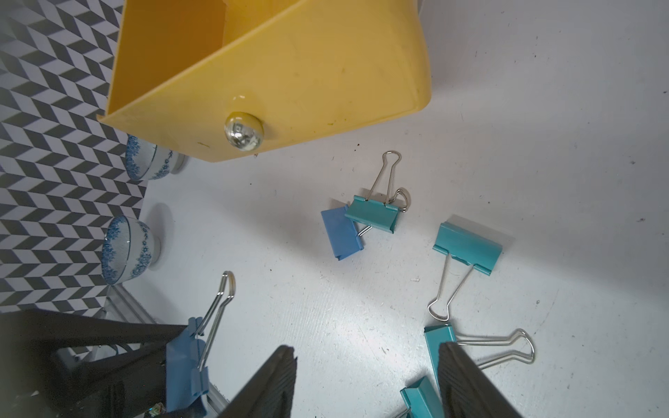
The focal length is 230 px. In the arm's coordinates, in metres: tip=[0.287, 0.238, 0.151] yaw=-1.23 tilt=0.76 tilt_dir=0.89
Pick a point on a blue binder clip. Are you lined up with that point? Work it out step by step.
Blue binder clip: at (186, 351)
Spot straight below the gripper: (417, 299)
Offset right in the picture ≈ -0.127 m
Offset up in the picture ≈ -0.024 m
Picture right, in the arm's axes = (cos(yaw), sin(yaw)) = (cos(-1.23), sin(-1.23)) = (0.334, -0.942)
Picture up, in the arm's axes = (-sin(yaw), cos(yaw)) = (0.942, 0.334)
Move = offset right * picture right + offset up * picture up = -0.127 * (0.334, -0.942) + (-0.024) * (0.942, 0.334) = (-0.065, 0.112) m
Target = tip + move = (0.287, 0.238) + (-0.065, 0.112) = (0.222, 0.350) m
Length of the move = sqrt((-0.065)^2 + 0.112^2) = 0.129 m
Lined up (within 0.02 m)? 0.129 >= 0.02, so no
